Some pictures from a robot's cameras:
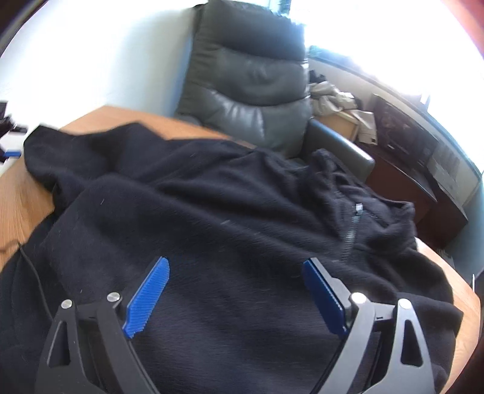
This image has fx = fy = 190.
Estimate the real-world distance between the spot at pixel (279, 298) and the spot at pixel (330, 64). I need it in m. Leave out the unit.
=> 1.598
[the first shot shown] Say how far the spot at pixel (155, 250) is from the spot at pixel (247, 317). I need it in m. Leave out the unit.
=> 0.109
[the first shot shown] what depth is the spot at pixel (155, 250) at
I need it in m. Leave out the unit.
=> 0.172
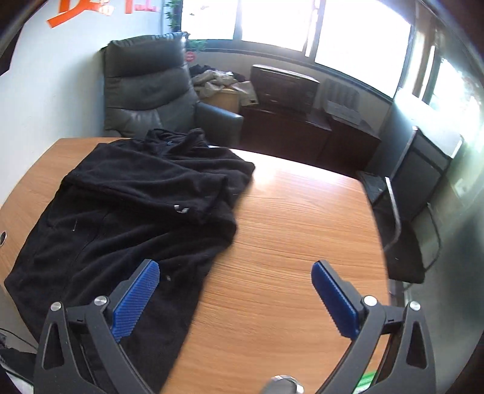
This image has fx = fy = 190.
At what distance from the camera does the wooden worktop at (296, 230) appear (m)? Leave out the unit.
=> 0.386
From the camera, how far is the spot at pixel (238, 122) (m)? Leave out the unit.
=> 0.989
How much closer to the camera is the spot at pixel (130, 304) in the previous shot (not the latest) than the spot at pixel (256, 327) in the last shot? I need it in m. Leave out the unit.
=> 0.198
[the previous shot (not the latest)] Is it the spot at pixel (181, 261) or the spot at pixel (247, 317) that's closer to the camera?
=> spot at pixel (247, 317)
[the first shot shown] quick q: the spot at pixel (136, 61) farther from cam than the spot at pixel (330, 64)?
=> No
